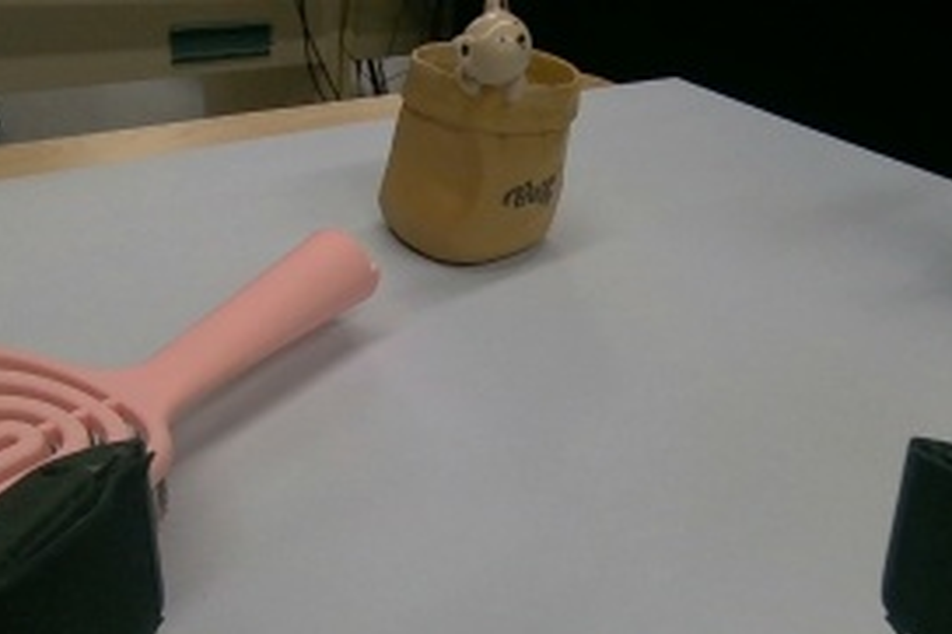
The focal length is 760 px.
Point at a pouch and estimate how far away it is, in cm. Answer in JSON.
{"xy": [481, 155], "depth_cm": 31.1}
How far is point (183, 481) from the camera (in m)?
0.219
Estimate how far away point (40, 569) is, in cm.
6.6
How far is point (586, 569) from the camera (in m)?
0.212
